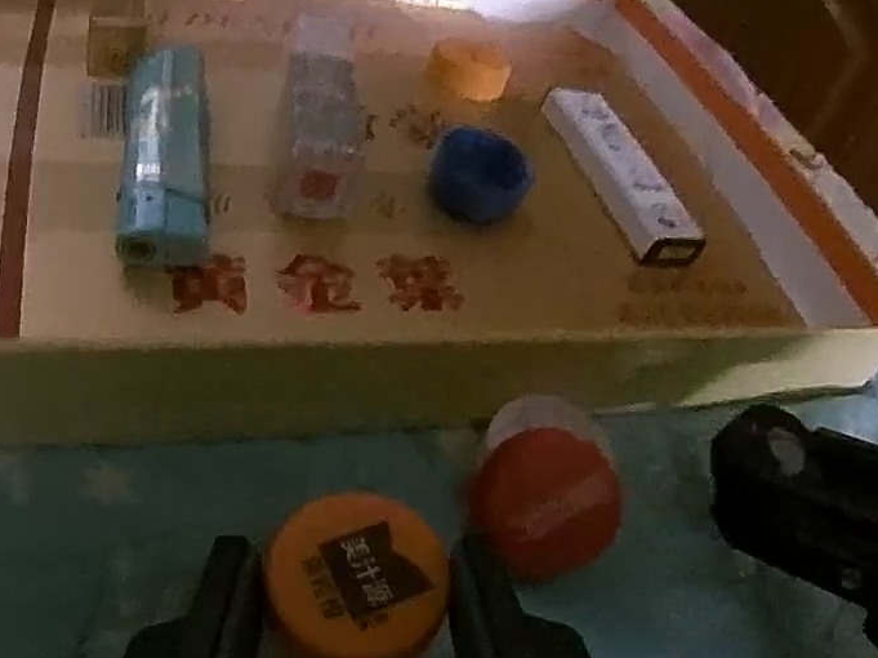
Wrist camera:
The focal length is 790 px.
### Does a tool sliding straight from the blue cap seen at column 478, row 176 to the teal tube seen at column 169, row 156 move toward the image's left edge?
yes

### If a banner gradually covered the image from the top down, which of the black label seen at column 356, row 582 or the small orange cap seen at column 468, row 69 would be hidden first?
the small orange cap

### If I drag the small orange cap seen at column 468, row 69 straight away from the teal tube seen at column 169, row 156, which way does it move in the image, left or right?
right

